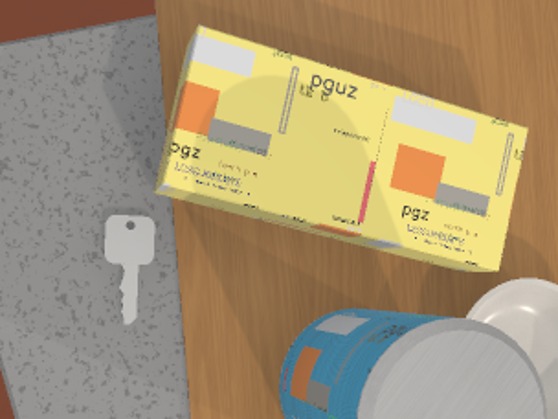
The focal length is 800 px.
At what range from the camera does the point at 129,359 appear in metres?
0.355

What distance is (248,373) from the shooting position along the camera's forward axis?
14.40 inches

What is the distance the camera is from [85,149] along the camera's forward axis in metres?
0.358

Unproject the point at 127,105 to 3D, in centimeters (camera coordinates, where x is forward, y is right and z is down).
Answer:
(36.5, -6.8, -4.6)

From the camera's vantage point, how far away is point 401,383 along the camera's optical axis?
0.268 m

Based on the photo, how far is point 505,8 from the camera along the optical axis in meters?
0.417

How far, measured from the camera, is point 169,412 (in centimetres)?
35.7

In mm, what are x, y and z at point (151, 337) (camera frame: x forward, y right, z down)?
(358, -58, 58)

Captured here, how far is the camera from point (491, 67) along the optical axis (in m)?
0.412

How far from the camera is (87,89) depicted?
361mm
